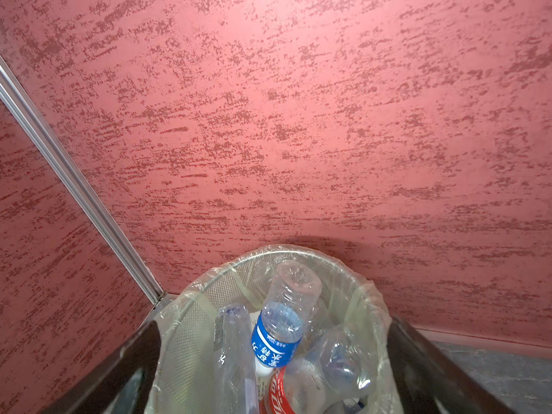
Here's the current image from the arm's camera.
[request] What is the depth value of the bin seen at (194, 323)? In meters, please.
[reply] 0.335
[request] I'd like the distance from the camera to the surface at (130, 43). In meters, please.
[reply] 0.343
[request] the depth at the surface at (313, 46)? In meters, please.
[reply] 0.279
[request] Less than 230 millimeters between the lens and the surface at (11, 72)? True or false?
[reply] False
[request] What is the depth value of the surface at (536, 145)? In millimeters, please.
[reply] 278
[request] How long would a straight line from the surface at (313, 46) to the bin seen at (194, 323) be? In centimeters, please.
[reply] 37.9
